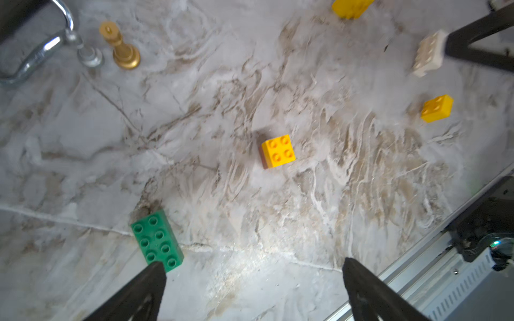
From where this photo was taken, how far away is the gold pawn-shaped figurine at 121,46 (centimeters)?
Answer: around 20 centimeters
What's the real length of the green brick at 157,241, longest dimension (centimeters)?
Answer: around 6 centimeters
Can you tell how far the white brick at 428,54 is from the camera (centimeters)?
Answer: around 32 centimeters
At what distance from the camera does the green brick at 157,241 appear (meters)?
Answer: around 0.20 meters
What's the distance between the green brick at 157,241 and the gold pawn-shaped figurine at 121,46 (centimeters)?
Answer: around 21 centimeters
